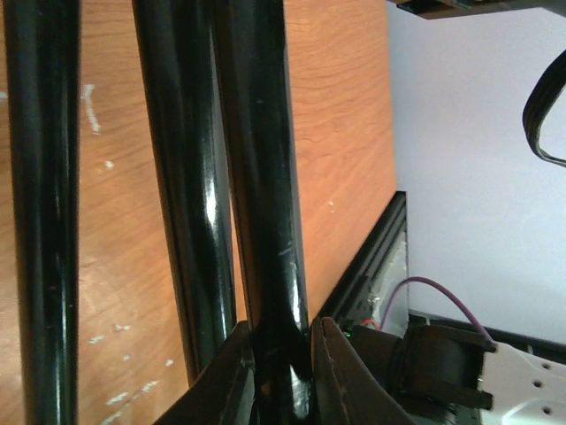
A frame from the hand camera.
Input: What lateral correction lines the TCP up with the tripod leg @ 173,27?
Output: left: 2.0cm
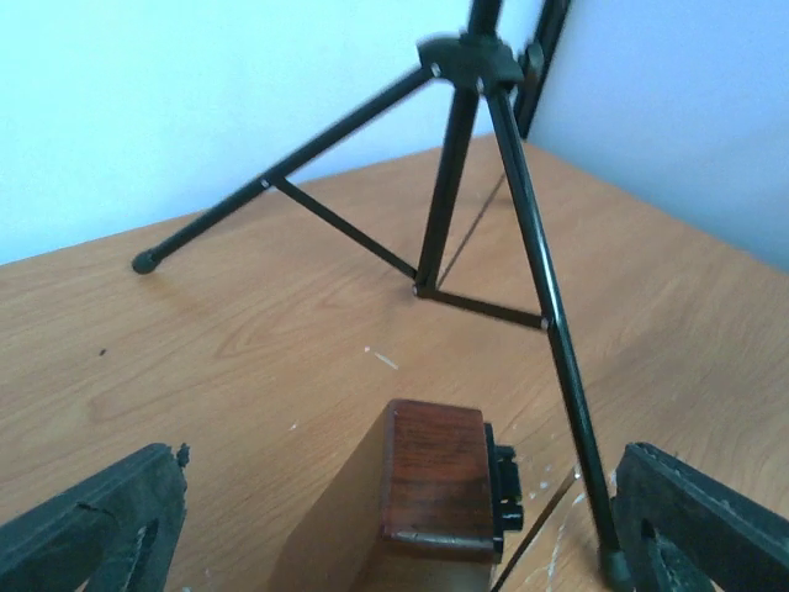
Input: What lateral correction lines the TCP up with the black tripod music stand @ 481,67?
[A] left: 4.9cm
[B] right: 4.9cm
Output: B
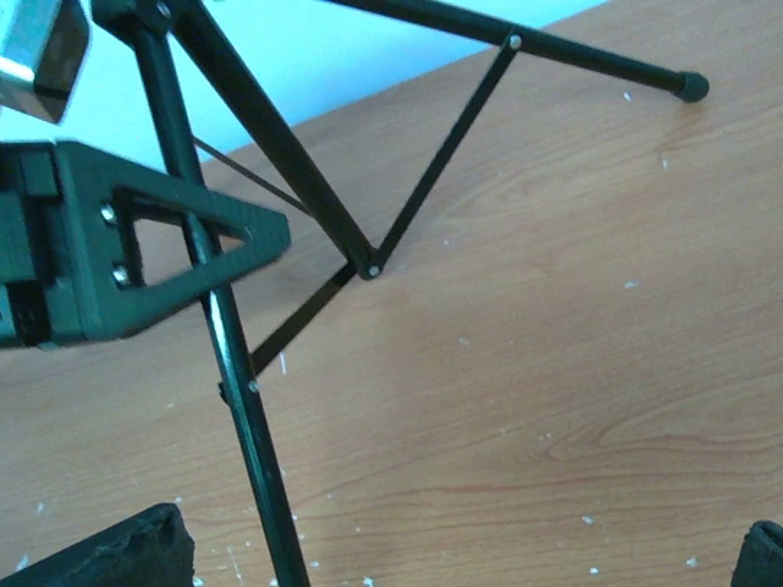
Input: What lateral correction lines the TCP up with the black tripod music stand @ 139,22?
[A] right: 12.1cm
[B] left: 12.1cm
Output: B
